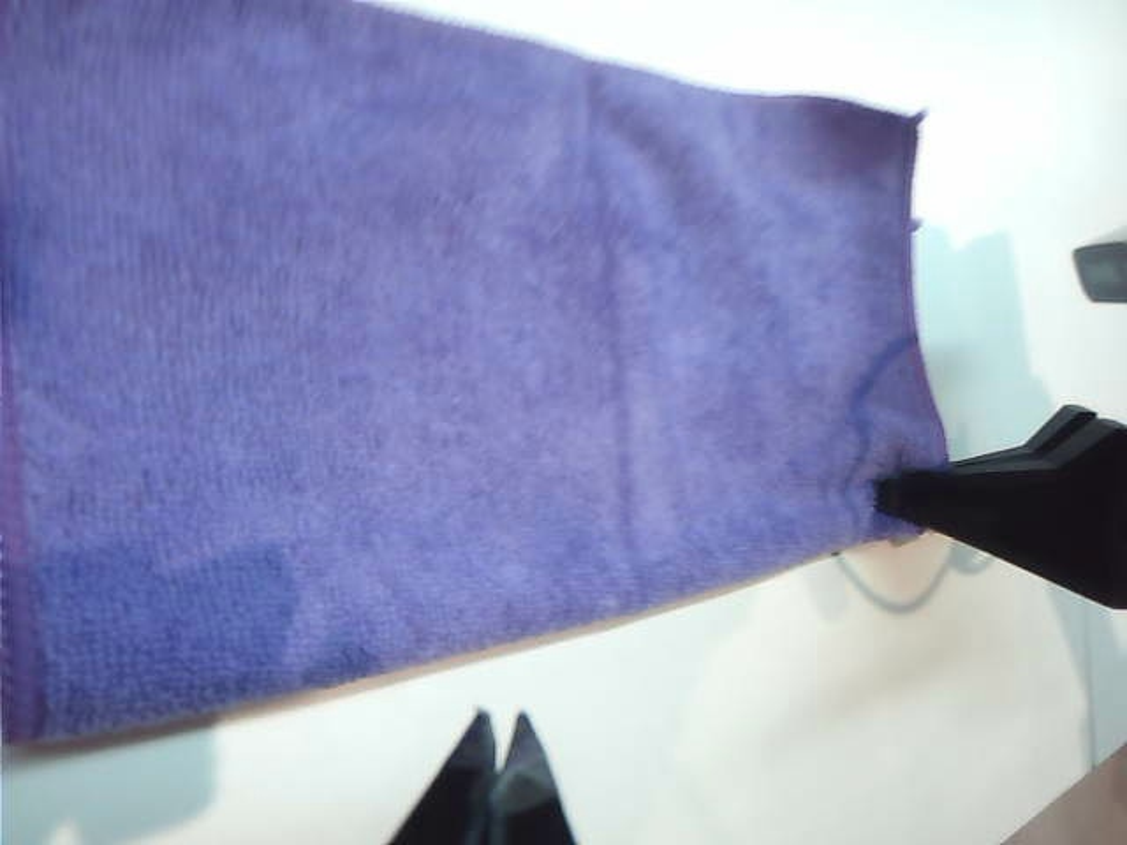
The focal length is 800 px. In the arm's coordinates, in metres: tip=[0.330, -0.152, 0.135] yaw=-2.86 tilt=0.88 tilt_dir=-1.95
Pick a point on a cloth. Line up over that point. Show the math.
Cloth: at (428, 338)
Spot straight below the gripper: (267, 651)
Gap right in the image ≈ 0.033 m
Gap up in the image ≈ 0.073 m
Image right, in the arm's axes = (cos(yaw), sin(yaw)) = (cos(-2.86), sin(-2.86)) = (-0.961, -0.278)
Image up, in the arm's axes = (-sin(yaw), cos(yaw)) = (0.278, -0.961)
Move = gap right · image right + gap up · image up = 0.033 · (-0.961, -0.278) + 0.073 · (0.278, -0.961) = (-0.011, -0.079) m
Goal = tip + move = (0.330, -0.152) + (-0.011, -0.079) = (0.319, -0.231) m
Length of the move = √((-0.011)² + (-0.079)²) = 0.080 m
Lined up before the move (within 0.02 m)? 0.080 ≥ 0.02, so no
